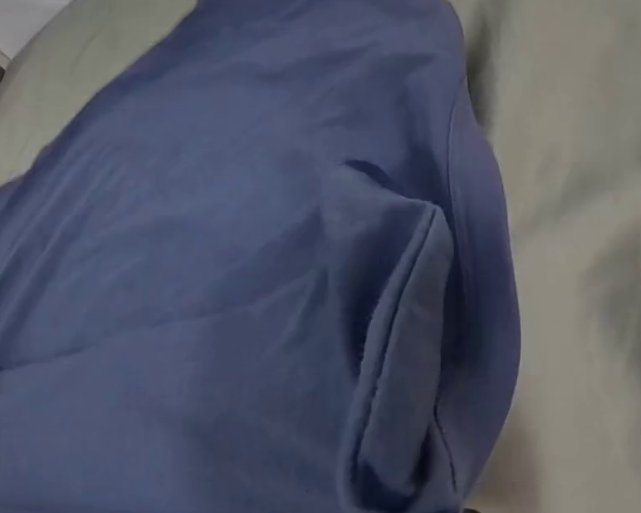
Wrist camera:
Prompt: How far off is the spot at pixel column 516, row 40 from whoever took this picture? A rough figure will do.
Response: approx. 22 cm

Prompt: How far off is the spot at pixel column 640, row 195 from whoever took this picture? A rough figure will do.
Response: approx. 15 cm

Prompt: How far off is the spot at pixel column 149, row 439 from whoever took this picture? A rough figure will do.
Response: approx. 23 cm

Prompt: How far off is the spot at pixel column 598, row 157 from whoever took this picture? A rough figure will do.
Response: approx. 17 cm

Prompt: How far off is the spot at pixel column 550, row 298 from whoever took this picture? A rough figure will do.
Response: approx. 15 cm

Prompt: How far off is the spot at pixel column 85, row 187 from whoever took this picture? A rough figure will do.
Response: approx. 35 cm

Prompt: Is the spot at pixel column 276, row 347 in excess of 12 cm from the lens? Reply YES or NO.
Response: YES

